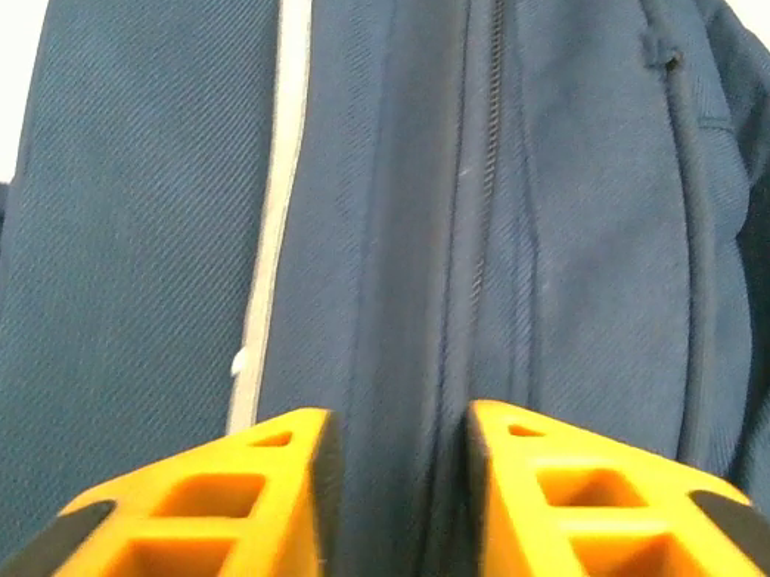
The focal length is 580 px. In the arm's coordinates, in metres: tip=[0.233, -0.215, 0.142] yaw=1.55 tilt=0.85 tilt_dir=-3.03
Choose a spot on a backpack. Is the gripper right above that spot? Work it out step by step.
Backpack: at (146, 239)
Going straight down, the gripper lands at: (402, 437)
Gap right in the image ≈ -0.065 m
Gap up in the image ≈ 0.045 m
Image right, in the arm's axes = (cos(yaw), sin(yaw)) = (cos(1.55), sin(1.55)) = (0.021, 1.000)
Image up, in the arm's axes = (-sin(yaw), cos(yaw)) = (-1.000, 0.021)
Move = gap right × image right + gap up × image up = -0.065 × (0.021, 1.000) + 0.045 × (-1.000, 0.021) = (-0.046, -0.064) m
New position = tip + move = (0.233, -0.215) + (-0.046, -0.064) = (0.187, -0.279) m
Distance to move = √((-0.046)² + (-0.064)²) = 0.079 m
Lined up (within 0.02 m)? 0.079 ≥ 0.02, so no
